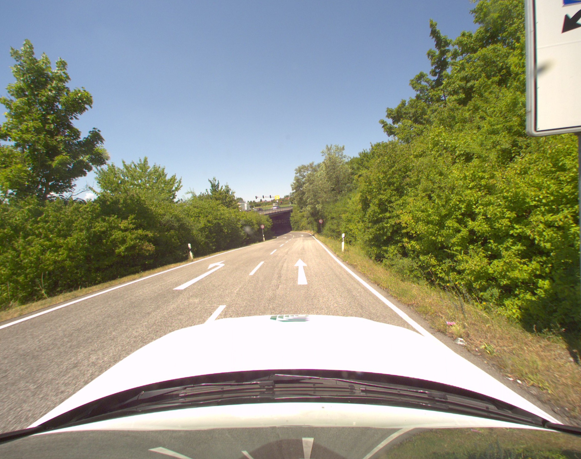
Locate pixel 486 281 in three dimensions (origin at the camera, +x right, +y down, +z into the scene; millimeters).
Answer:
(3976, 1035, 4908)

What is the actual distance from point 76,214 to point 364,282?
943 centimetres

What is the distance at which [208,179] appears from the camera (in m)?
32.1

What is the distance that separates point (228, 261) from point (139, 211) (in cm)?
590

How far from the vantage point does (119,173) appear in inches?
624

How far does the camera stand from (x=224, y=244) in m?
21.4

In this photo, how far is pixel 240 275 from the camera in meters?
7.73

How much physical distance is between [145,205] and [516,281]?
552 inches

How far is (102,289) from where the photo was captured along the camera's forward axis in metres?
6.40

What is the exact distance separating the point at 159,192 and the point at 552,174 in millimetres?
18776

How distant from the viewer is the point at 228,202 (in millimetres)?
30422

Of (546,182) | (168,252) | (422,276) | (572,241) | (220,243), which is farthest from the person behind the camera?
(220,243)

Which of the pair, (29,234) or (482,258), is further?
(29,234)

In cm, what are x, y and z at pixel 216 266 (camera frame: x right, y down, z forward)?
(-305, 148, 972)

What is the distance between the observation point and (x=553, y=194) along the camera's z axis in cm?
398

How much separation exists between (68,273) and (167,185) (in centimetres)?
1120

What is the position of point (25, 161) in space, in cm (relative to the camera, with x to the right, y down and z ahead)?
(-994, -250, 866)

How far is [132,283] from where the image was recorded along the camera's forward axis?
674cm

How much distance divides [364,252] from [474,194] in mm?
8263

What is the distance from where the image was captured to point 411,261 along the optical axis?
680 centimetres

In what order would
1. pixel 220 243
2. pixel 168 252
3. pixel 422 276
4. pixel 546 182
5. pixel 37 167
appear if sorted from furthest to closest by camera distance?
pixel 220 243 → pixel 168 252 → pixel 37 167 → pixel 422 276 → pixel 546 182

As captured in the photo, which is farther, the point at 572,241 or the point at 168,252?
the point at 168,252

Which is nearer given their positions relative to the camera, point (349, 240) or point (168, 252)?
point (168, 252)
